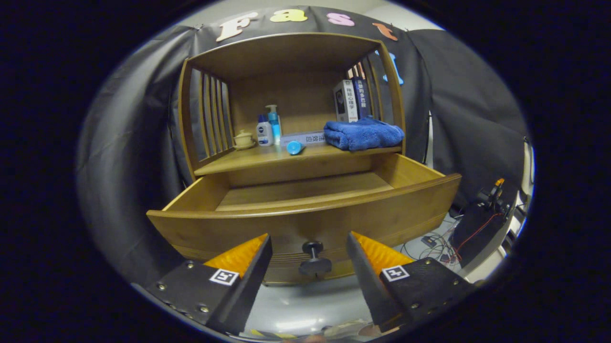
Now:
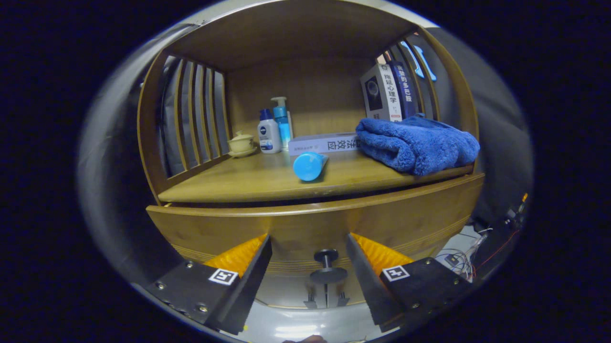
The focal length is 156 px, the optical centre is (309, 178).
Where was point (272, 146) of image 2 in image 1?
[268, 140]
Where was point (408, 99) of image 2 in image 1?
[363, 105]
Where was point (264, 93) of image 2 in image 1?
[259, 100]
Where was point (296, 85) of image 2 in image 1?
[284, 95]
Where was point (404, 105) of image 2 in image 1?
[360, 110]
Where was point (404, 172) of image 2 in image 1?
[344, 149]
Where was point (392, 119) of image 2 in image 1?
[350, 120]
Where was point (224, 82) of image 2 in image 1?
[228, 91]
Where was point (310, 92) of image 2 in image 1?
[294, 100]
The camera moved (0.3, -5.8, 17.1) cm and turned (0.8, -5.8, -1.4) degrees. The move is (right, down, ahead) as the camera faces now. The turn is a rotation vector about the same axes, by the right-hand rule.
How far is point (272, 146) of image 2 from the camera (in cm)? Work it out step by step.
Same point in image 1: (268, 140)
Lens distortion: too large to triangulate
Estimated depth ≈ 39.0 cm
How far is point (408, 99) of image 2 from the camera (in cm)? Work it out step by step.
Same point in image 1: (363, 105)
Lens distortion: too large to triangulate
Estimated depth ≈ 26.6 cm
